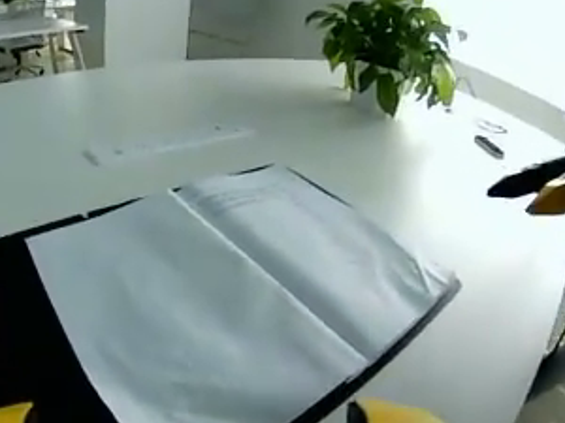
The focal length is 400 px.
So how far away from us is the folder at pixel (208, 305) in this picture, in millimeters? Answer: 322 millimeters
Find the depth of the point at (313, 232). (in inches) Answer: 17.4 inches
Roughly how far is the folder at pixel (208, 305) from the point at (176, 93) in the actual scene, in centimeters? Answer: 66.7 centimeters
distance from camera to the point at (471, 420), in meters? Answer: 0.274 meters
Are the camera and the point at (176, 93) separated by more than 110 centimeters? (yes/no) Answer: No
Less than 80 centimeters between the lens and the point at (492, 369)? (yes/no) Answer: Yes
